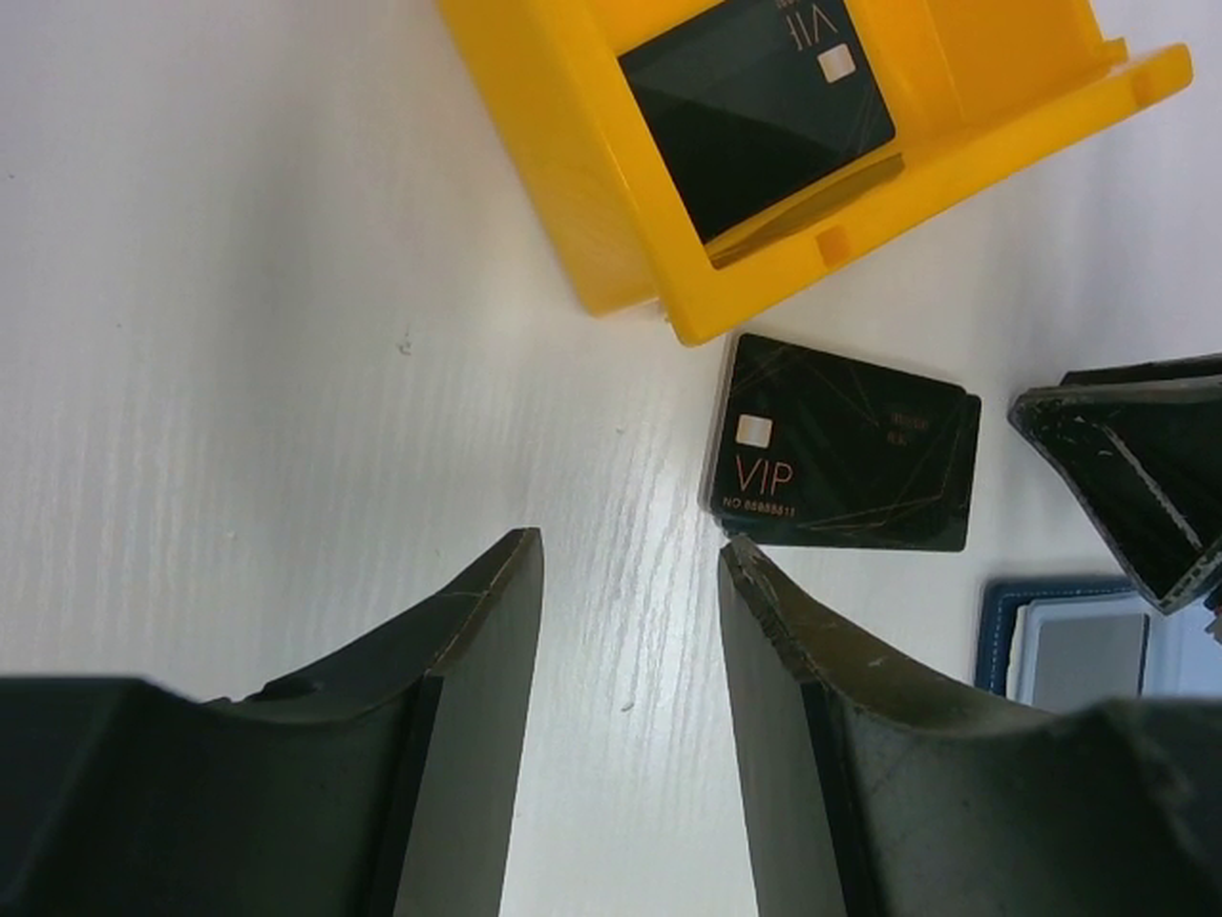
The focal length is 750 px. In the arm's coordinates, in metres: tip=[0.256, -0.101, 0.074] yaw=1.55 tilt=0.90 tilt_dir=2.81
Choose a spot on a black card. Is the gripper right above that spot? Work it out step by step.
Black card: at (837, 449)
Where the gripper would land: (552, 523)
Offset right in the picture ≈ 0.089 m
Offset up in the picture ≈ 0.020 m
Picture right, in the arm's axes = (cos(yaw), sin(yaw)) = (cos(1.55), sin(1.55)) = (0.021, 1.000)
Picture up, in the arm's axes = (-sin(yaw), cos(yaw)) = (-1.000, 0.021)
Move = offset right · picture right + offset up · picture up = 0.089 · (0.021, 1.000) + 0.020 · (-1.000, 0.021) = (-0.018, 0.089) m
New position = tip + move = (0.256, -0.101) + (-0.018, 0.089) = (0.238, -0.012) m
Length of the move = √((-0.018)² + 0.089²) = 0.091 m
Lined up (within 0.02 m)? 0.091 ≥ 0.02, so no
